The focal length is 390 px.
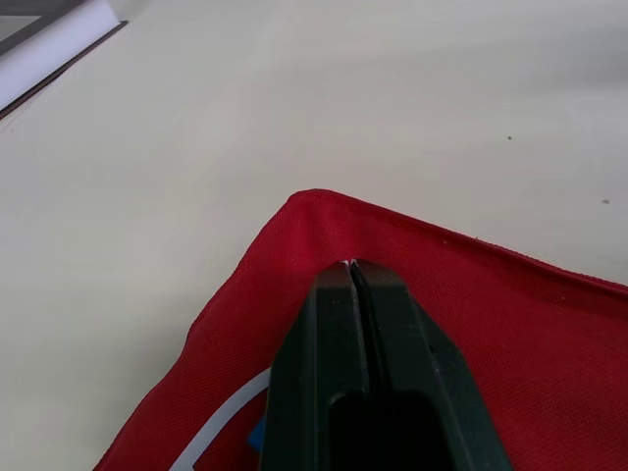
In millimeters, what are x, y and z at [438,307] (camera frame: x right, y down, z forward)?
(30, 17, 94)

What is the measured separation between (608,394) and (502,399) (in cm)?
2.1

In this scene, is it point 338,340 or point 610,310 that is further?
point 610,310

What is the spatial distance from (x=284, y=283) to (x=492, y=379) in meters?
0.055

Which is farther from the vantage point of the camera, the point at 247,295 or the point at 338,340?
the point at 247,295

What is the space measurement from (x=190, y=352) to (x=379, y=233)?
6.1 cm

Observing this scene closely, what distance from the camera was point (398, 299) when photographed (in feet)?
0.232

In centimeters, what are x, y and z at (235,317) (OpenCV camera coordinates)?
(-2.1, 2.1, 10.0)

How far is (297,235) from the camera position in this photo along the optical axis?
0.368ft

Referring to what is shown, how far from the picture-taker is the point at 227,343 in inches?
3.74

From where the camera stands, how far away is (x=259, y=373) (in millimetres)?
90

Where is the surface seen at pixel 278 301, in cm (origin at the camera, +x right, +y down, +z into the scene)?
(-1.0, 1.7, 10.1)

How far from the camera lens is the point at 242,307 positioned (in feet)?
0.332

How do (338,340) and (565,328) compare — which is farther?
(565,328)

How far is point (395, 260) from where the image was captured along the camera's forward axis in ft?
0.346

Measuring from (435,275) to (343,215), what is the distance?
32mm

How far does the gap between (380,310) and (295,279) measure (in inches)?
1.58

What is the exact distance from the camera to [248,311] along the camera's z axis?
10.0cm

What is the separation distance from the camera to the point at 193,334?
0.108 m

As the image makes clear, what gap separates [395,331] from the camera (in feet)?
0.210
